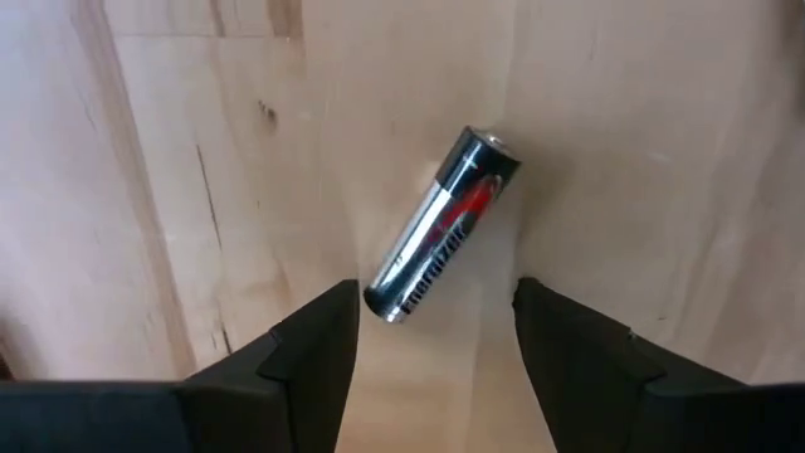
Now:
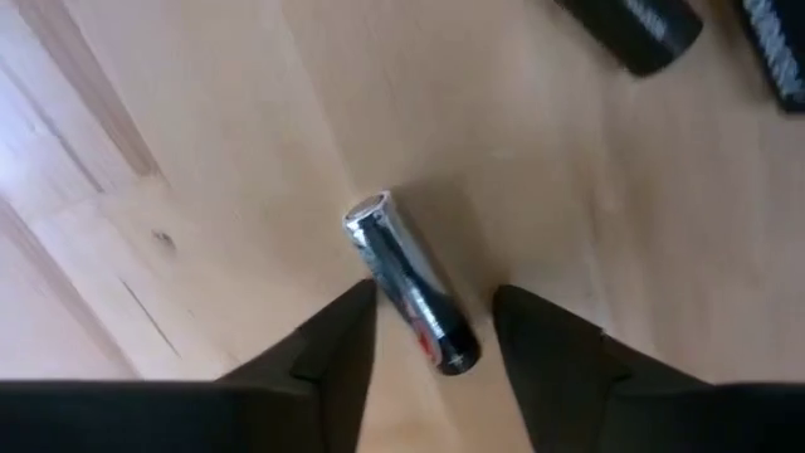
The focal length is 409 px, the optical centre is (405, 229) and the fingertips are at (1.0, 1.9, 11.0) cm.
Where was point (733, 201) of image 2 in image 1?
out of view
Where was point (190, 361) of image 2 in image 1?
[231, 256]
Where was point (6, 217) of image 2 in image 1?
[92, 15]
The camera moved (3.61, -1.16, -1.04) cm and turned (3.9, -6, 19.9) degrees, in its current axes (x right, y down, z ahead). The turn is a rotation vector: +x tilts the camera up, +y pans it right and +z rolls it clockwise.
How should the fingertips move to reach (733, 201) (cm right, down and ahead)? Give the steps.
Match in image 1: out of view, so can't triangulate
Depth by eye ≈ 9.2 cm
Right of the camera = (x - centre x) × depth / focal length = (733 - 405) × 9.2 / 409 = 7.4 cm
Down from the camera = (y - centre y) × depth / focal length = (201 - 229) × 9.2 / 409 = -0.6 cm
From the fingertips = (right, down, depth) - fingertips = (7.4, -0.6, 9.2) - (1.0, 1.9, 11.0) = (6.4, -2.5, -1.8) cm
Is that point where the fingertips would close? no
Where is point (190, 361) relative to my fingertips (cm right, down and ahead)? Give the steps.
Match in image 1: (231, 256)
Lens distortion: small
Corrected for the turn = (231, 256) rotated by (-3.9, 6, -19.9) degrees = (301, 331)
Disparity in x = 301 - 190 = 111 px
Pixels from centre = 301 - 405 = -104 px
Depth = (focal length × move right - pixels from centre × move ahead) / disparity = (409 × 3.61 - (-104) × (-1.04)) / 111 = (1476.49 - 108.16) / 111 = 1368.33 / 111 = 12.3 cm
Right of the camera = (x - centre x) × depth / focal length = (190 - 405) × 12.3 / 409 = -6.5 cm
Down from the camera = (y - centre y) × depth / focal length = (361 - 229) × 12.3 / 409 = 4.0 cm
From the fingertips = (right, down, depth) - fingertips = (-6.5, 4.0, 12.3) - (1.0, 1.9, 11.0) = (-7.5, 2.1, 1.3) cm
Is that point where the fingertips would close? no
